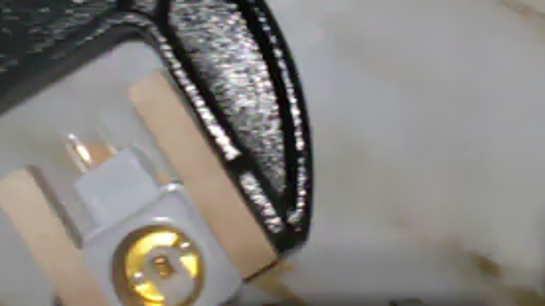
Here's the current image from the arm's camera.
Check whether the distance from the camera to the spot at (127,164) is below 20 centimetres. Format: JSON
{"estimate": false}
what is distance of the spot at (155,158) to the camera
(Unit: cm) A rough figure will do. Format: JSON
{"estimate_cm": 36}
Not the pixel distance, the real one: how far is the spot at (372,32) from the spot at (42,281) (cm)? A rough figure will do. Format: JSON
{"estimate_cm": 17}
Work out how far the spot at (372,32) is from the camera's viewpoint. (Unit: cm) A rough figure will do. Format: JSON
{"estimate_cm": 37}
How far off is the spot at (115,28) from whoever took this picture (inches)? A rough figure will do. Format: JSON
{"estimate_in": 14}
